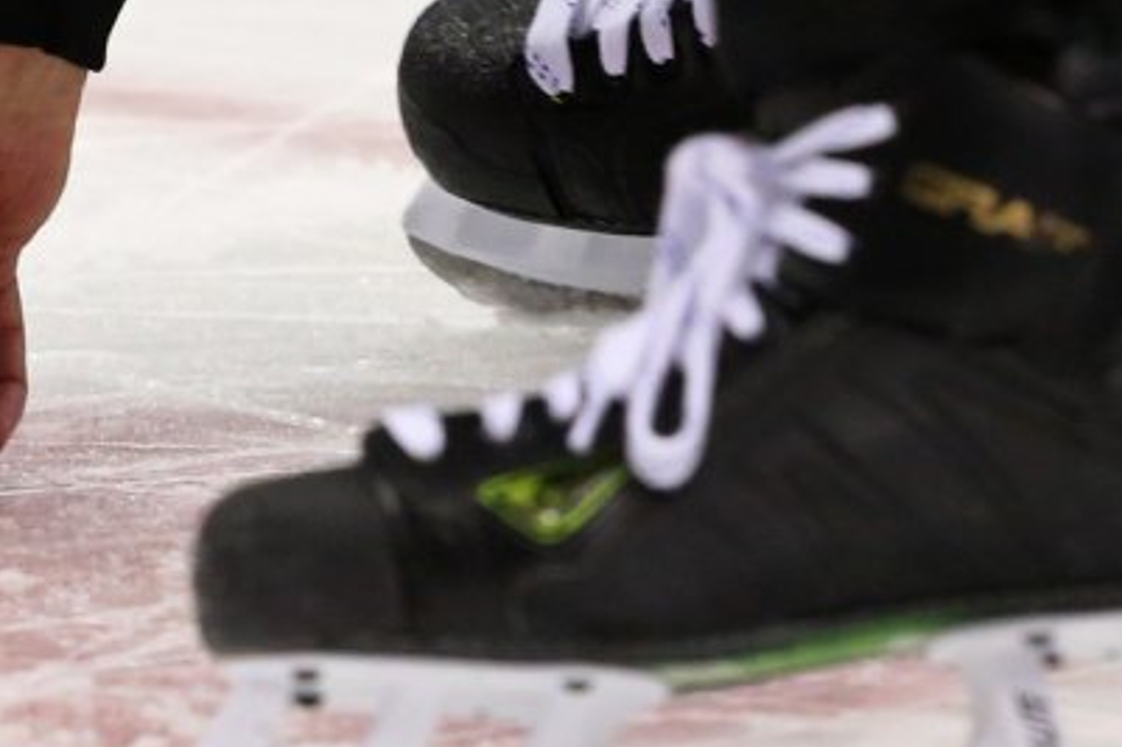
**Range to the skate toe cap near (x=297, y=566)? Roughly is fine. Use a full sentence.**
The skate toe cap near (x=297, y=566) is at a depth of 1.2 m.

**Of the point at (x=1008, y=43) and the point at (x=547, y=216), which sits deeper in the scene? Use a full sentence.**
Between the point at (x=547, y=216) and the point at (x=1008, y=43), the one that lies farther from the camera is the point at (x=547, y=216).

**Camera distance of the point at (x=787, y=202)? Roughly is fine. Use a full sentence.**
The estimated depth of the point at (x=787, y=202) from the camera is 1.2 m.

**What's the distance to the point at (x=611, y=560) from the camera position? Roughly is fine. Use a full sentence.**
Relative to the camera, the point at (x=611, y=560) sits at a depth of 1.2 m.

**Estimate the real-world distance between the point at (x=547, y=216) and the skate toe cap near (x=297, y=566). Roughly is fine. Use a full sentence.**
The vector from the point at (x=547, y=216) to the skate toe cap near (x=297, y=566) has a length of 0.7 m.

